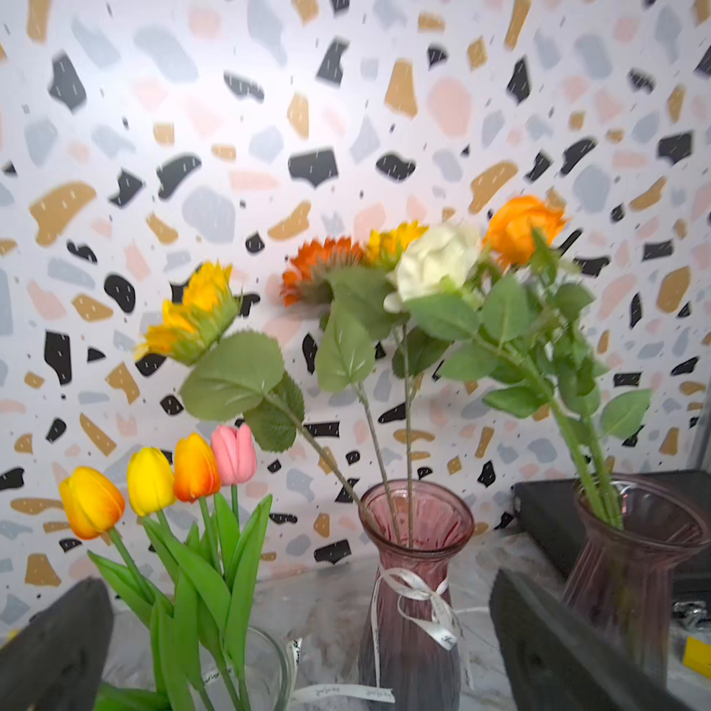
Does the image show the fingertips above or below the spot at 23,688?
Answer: above
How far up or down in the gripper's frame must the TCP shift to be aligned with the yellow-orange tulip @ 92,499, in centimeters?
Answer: down: 9.6cm
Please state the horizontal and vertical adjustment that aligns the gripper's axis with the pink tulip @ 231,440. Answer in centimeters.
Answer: left: 5.1cm, down: 8.7cm
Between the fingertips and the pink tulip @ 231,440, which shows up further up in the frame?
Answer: the pink tulip @ 231,440
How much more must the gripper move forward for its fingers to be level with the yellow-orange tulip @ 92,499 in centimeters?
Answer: 13.0cm
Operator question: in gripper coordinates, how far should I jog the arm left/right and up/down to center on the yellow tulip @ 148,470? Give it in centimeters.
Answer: left: 10.5cm, down: 9.3cm
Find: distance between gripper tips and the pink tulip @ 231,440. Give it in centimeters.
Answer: 20.3cm
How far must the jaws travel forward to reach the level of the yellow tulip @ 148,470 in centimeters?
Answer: 15.4cm
